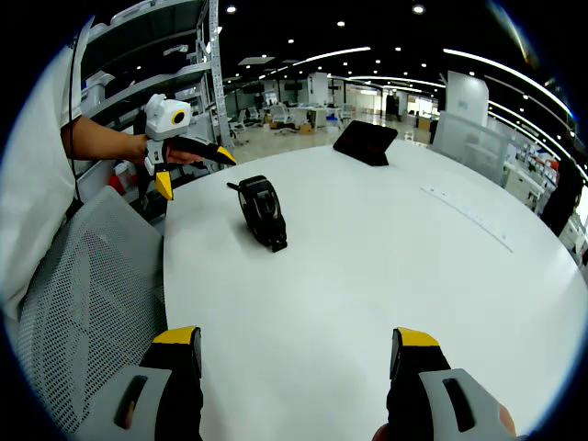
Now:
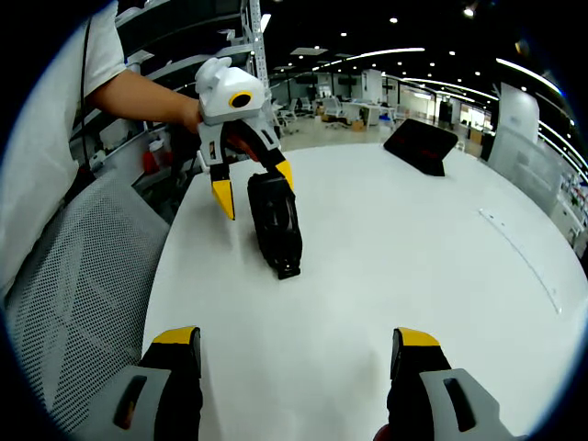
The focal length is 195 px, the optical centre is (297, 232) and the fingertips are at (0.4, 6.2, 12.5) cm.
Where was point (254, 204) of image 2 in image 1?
[244, 200]
